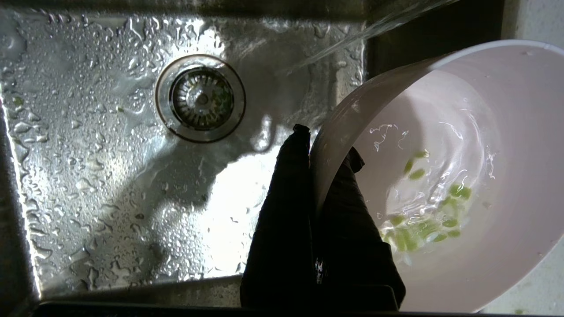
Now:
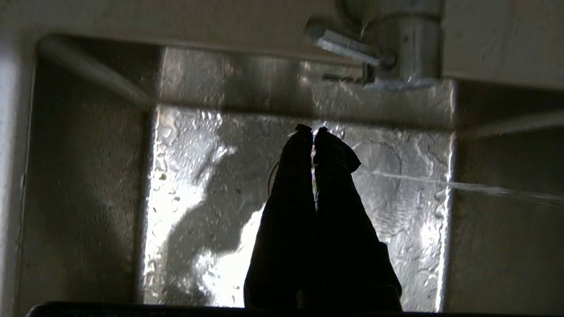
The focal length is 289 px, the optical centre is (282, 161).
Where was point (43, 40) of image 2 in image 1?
out of view
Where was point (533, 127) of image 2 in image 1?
out of view
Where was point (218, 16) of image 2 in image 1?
out of view
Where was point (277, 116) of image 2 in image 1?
[143, 19]
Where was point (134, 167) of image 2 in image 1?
out of view
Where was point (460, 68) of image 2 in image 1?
out of view
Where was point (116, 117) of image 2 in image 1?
out of view
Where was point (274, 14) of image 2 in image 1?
out of view
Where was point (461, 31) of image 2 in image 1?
out of view
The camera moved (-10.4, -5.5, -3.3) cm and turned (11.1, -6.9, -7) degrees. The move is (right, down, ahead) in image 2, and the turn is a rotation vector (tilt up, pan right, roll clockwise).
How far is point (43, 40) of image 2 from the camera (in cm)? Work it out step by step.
Match in image 1: out of view, so can't triangulate
Depth ≈ 21.9 cm
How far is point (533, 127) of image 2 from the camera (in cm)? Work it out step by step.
Match in image 1: out of view, so can't triangulate
Depth ≈ 33.3 cm
